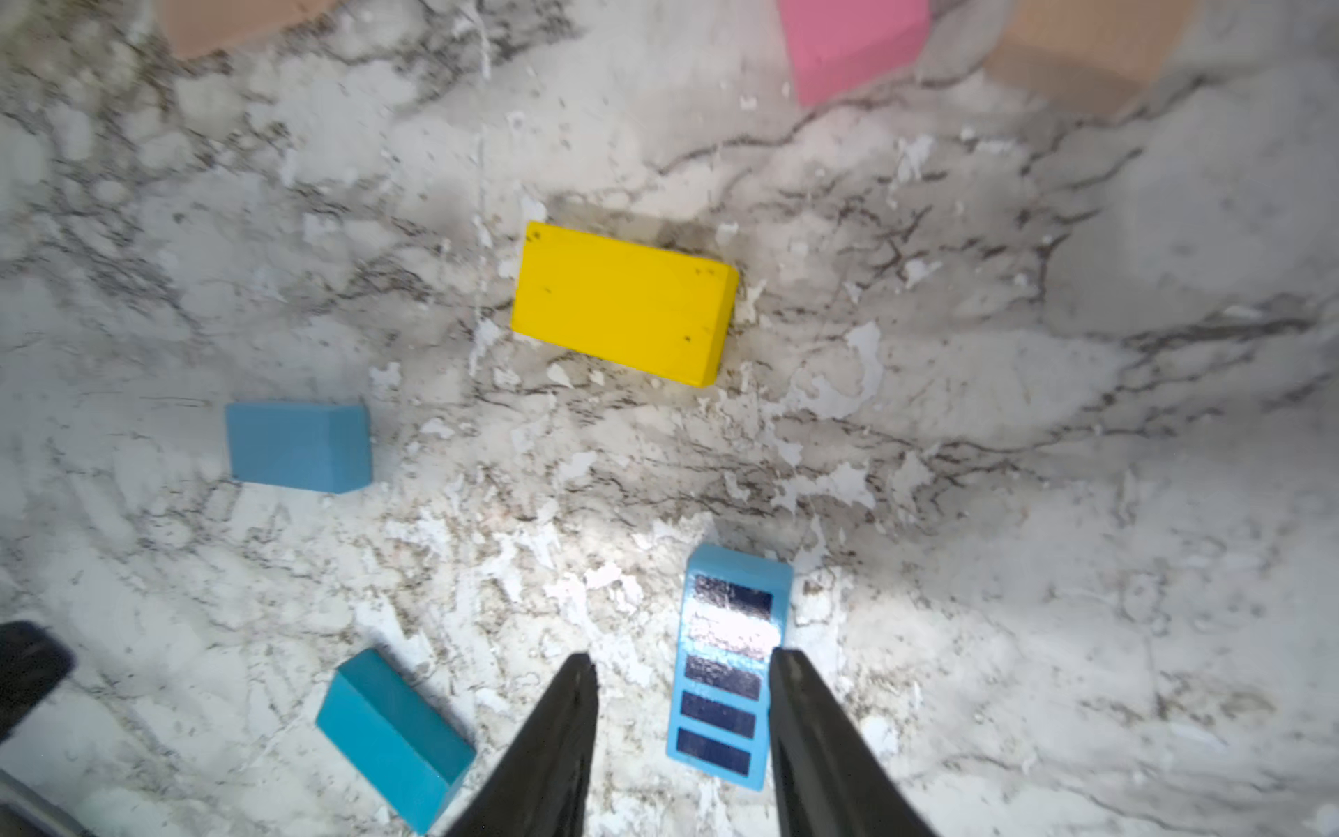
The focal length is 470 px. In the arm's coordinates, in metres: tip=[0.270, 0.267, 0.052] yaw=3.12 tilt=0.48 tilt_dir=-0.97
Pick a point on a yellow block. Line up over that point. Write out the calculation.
Yellow block: at (630, 303)
Spot straight below the gripper: (711, 605)
Gap right in the picture: about -0.023 m
Gap up in the picture: about 0.077 m
Picture right, in the arm's axes = (cos(yaw), sin(yaw)) = (cos(3.12), sin(3.12)) = (-1.000, 0.022)
Picture up, in the arm's axes = (-sin(yaw), cos(yaw)) = (-0.022, -1.000)
Move = gap right * picture right + gap up * picture up = -0.023 * (-1.000, 0.022) + 0.077 * (-0.022, -1.000) = (0.021, -0.078) m
New position = tip + move = (0.270, 0.267) + (0.021, -0.078) = (0.291, 0.189) m
Length of the move = sqrt(0.021^2 + (-0.078)^2) = 0.081 m
Lined up before moving (within 0.02 m)? 0.081 >= 0.02, so no
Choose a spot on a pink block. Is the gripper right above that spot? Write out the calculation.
Pink block: at (848, 39)
Spot straight below the gripper: (711, 605)
Gap right in the picture: about 0.030 m
Gap up in the picture: about 0.129 m
Picture right, in the arm's axes = (cos(yaw), sin(yaw)) = (cos(3.12), sin(3.12)) = (-1.000, 0.022)
Picture up, in the arm's axes = (-sin(yaw), cos(yaw)) = (-0.022, -1.000)
Move = gap right * picture right + gap up * picture up = 0.030 * (-1.000, 0.022) + 0.129 * (-0.022, -1.000) = (-0.033, -0.128) m
New position = tip + move = (0.270, 0.267) + (-0.033, -0.128) = (0.237, 0.139) m
Length of the move = sqrt((-0.033)^2 + (-0.128)^2) = 0.132 m
Lined up (within 0.02 m)? 0.132 >= 0.02, so no
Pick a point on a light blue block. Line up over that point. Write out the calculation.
Light blue block: at (406, 751)
Spot straight below the gripper: (711, 605)
Gap right in the picture: about -0.113 m
Gap up in the picture: about -0.068 m
Picture right, in the arm's axes = (cos(yaw), sin(yaw)) = (cos(3.12), sin(3.12)) = (-1.000, 0.022)
Picture up, in the arm's axes = (-sin(yaw), cos(yaw)) = (-0.022, -1.000)
Move = gap right * picture right + gap up * picture up = -0.113 * (-1.000, 0.022) + (-0.068) * (-0.022, -1.000) = (0.114, 0.066) m
New position = tip + move = (0.270, 0.267) + (0.114, 0.066) = (0.384, 0.333) m
Length of the move = sqrt(0.114^2 + 0.066^2) = 0.132 m
Lined up before moving (within 0.02 m)? 0.132 >= 0.02, so no
